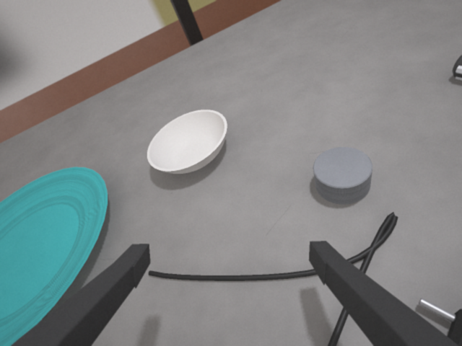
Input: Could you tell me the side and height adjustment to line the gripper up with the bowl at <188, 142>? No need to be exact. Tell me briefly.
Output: About 5 cm left and 5 cm up.
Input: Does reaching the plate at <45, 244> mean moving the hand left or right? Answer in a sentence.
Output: Pretty sure it's left.
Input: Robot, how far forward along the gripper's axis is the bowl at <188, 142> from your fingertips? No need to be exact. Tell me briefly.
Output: Looks like 20 cm.
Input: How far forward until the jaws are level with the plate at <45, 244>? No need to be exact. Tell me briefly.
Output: 14 cm ahead.
